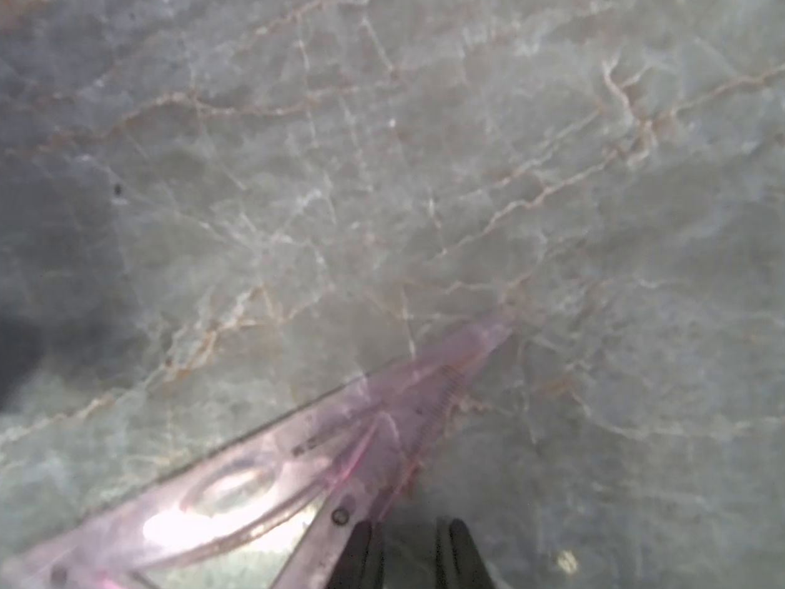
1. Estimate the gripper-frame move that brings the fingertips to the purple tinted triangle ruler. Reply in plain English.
I'd say 1.5 centimetres left, 1.5 centimetres up and 1.3 centimetres forward.
